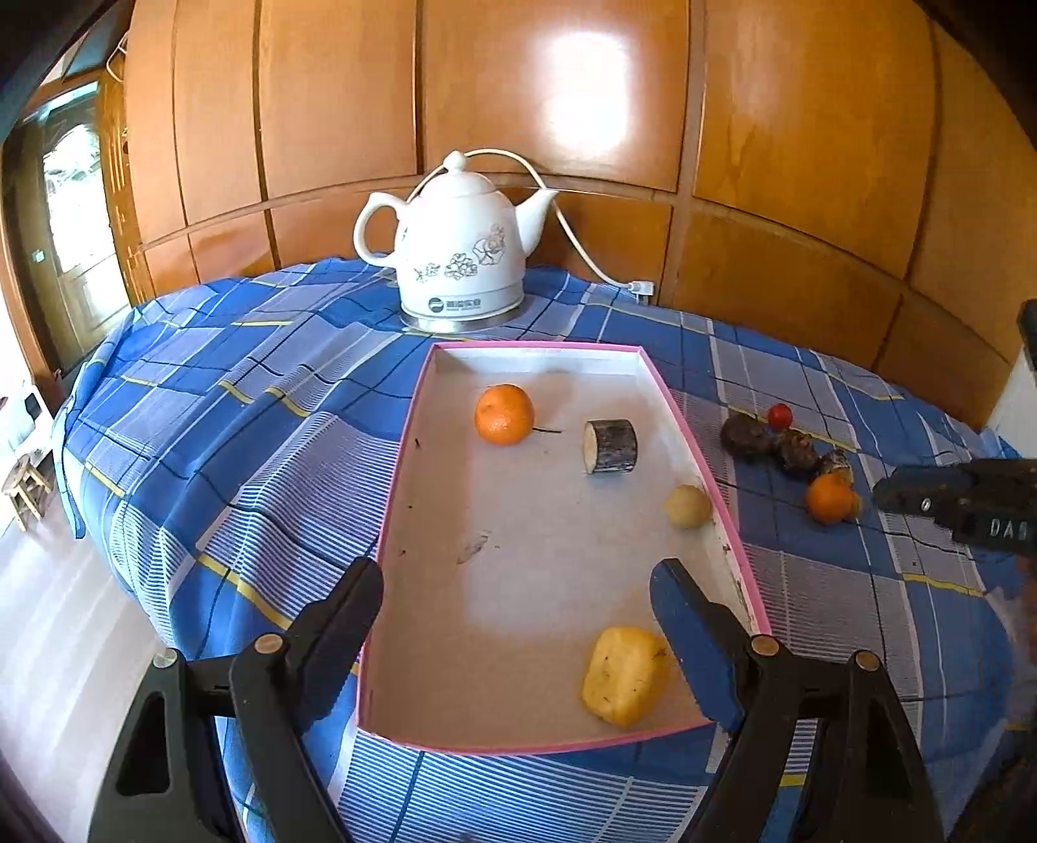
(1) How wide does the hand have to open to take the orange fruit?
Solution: about 4.0 cm
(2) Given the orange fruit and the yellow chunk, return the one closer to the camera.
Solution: the yellow chunk
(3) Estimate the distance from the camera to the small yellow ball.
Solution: about 21.8 cm
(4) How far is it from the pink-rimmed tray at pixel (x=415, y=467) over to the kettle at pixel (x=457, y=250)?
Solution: about 23.7 cm
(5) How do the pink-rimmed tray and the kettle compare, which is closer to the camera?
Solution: the pink-rimmed tray
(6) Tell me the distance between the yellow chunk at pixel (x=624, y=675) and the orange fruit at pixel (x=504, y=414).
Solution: about 17.3 cm
